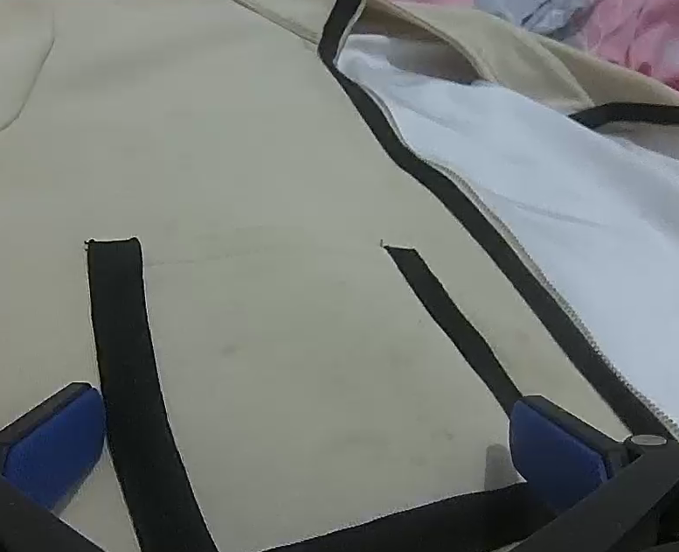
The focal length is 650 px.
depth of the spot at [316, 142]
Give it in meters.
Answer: 0.285
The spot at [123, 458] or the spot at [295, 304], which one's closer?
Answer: spot at [123, 458]
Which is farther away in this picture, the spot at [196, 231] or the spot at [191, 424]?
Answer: spot at [196, 231]
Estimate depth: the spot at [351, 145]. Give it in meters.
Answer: 0.296
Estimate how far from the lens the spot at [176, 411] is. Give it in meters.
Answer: 0.146
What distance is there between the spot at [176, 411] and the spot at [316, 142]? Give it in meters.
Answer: 0.168
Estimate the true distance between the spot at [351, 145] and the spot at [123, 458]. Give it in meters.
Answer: 0.199
